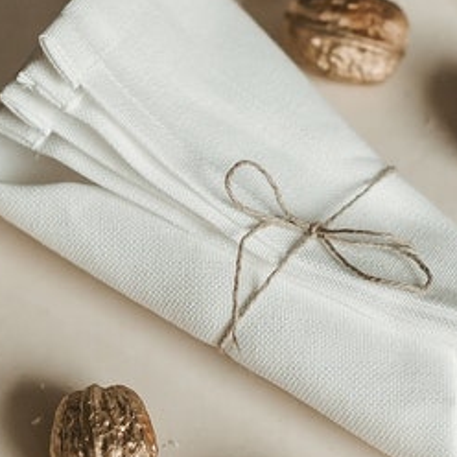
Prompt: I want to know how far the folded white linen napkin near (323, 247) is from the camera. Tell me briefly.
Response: Estimated at 27.1 inches.

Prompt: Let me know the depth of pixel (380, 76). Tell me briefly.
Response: About 30.0 inches from the camera.

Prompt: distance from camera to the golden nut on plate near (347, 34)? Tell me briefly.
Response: About 29.8 inches.

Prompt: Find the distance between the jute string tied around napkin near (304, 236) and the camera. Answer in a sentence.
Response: It's roughly 27.1 inches from the lens.

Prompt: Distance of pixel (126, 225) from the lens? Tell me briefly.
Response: Roughly 27.5 inches from the viewpoint.

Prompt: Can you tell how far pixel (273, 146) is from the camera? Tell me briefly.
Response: About 27.9 inches from the camera.

